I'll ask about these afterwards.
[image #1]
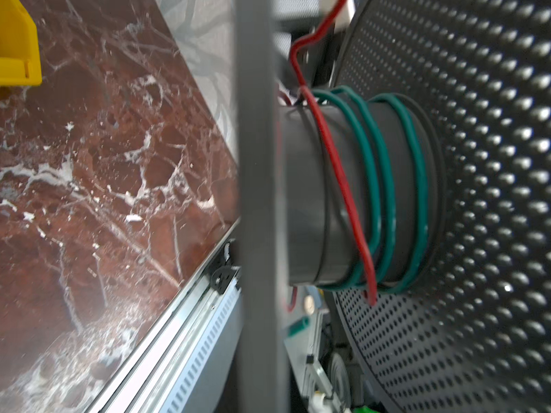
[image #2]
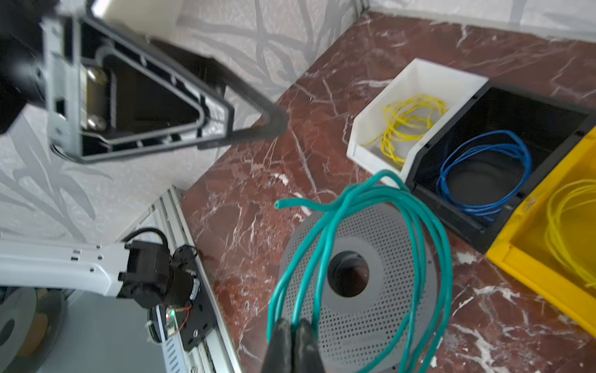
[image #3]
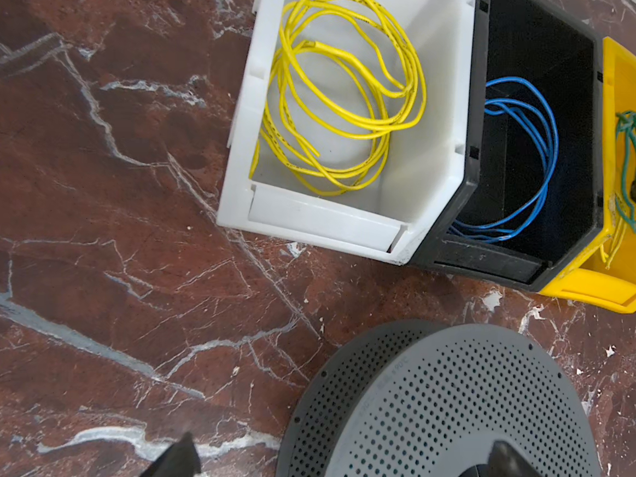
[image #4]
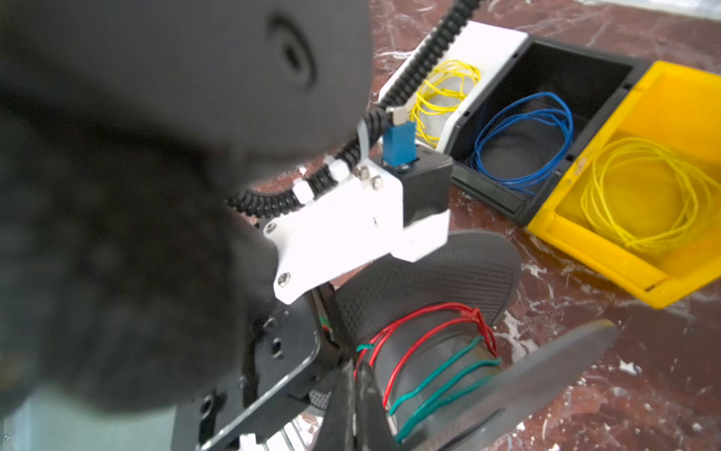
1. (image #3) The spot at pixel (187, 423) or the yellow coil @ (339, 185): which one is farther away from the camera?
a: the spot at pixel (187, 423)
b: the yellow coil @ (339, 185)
b
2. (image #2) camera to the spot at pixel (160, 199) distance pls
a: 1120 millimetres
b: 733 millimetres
b
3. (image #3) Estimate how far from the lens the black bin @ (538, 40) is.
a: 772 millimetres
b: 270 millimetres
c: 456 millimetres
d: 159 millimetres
b
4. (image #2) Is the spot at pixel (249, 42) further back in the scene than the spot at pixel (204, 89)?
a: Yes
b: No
a
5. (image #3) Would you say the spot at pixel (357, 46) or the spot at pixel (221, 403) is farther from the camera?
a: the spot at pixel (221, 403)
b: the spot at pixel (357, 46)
b
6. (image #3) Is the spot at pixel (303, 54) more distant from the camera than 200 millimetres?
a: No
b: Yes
b
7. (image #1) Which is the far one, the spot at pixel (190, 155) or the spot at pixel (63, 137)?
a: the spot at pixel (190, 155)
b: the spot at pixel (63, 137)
a
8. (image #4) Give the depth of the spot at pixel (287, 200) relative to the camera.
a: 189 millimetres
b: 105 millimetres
b
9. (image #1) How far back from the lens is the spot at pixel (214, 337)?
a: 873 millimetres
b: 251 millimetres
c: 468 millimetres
c
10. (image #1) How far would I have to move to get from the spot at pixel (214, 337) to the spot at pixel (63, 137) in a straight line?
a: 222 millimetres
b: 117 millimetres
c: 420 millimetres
c
